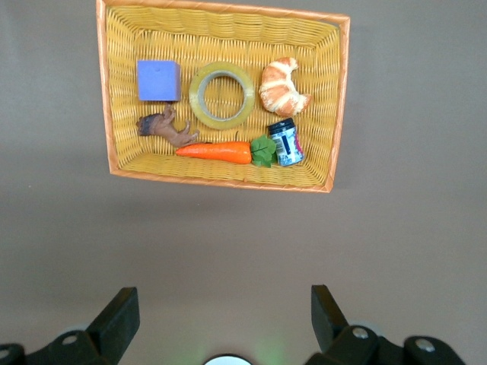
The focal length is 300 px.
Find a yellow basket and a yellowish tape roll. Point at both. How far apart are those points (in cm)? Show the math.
Yellow basket: at (195, 34), depth ≈ 51.5 cm
Yellowish tape roll: at (215, 70), depth ≈ 49.0 cm
Difference in the image plane ≈ 8.3 cm
Depth difference = 51.5 − 49.0 = 2.5 cm
Distance = √(difference in the image plane² + depth difference²) = √(8.3² + 2.5²) = 8.7 cm
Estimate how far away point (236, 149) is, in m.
0.542
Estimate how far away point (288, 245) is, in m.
0.613
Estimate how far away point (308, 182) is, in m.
0.542
